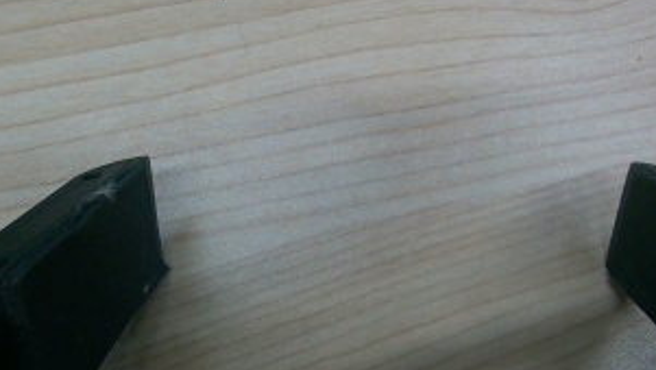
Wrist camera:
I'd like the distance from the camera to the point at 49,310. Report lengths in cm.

6.3cm.

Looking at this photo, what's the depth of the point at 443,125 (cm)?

11.3cm.

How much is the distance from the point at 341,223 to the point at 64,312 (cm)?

5.6cm.

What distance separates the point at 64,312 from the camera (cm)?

6.6cm.

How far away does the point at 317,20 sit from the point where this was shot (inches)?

4.9in.

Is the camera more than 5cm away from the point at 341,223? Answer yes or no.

Yes.

